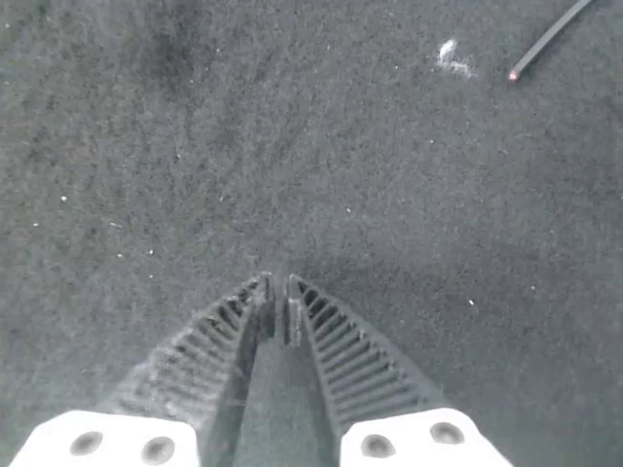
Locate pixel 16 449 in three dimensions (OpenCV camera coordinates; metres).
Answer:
(-0.089, 0.068, 0.134)

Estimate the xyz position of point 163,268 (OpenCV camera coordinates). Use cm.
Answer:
(-4.2, 1.2, 13.0)

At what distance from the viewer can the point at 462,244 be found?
129 mm

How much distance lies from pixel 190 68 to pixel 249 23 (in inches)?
0.89

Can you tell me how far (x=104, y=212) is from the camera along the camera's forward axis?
131 millimetres

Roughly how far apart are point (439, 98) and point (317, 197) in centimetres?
4.7

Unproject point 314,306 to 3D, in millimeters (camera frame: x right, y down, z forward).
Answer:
(2, 20, 111)

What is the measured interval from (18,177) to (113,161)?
30 mm

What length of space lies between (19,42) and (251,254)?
0.10m

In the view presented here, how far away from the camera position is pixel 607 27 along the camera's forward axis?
141 millimetres

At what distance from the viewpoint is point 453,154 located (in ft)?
0.43

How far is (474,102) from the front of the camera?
0.13 metres

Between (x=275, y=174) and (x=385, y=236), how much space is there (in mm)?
37

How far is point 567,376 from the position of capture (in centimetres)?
12.6

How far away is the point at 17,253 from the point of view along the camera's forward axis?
0.13 meters

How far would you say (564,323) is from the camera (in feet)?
0.42

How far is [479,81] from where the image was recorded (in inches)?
5.20

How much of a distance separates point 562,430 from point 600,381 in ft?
0.06
